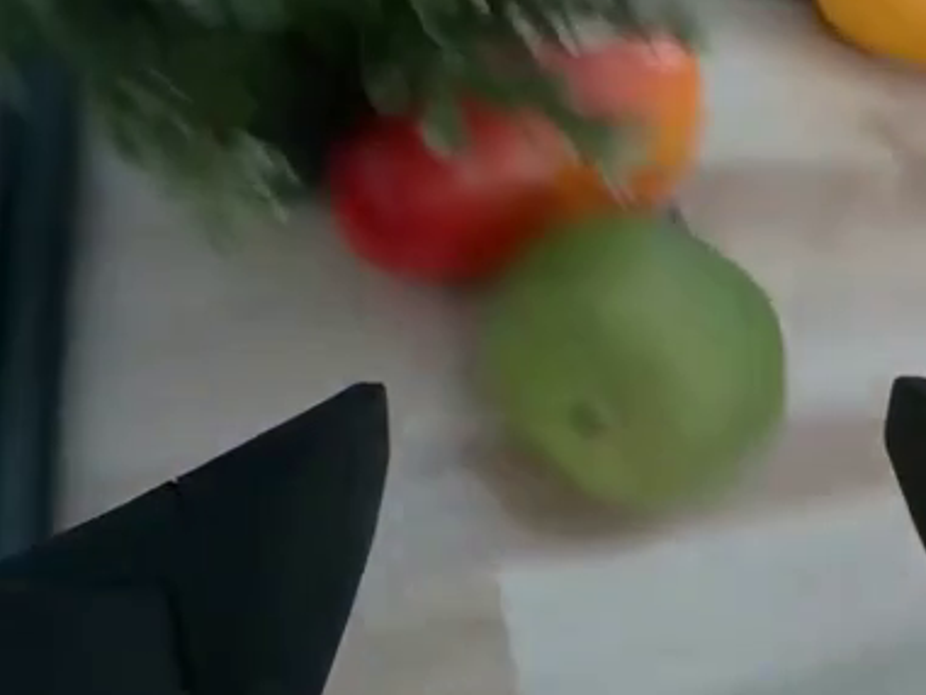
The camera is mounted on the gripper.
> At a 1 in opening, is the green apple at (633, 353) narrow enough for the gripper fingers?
No
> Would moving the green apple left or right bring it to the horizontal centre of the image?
left
